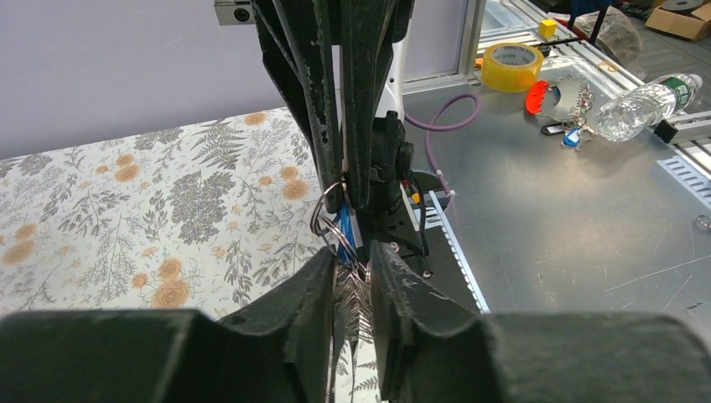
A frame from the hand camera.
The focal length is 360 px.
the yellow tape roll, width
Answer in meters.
approx. 0.10 meters

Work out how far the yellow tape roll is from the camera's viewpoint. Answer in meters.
approx. 0.68 meters

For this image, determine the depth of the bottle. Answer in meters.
approx. 0.54 meters

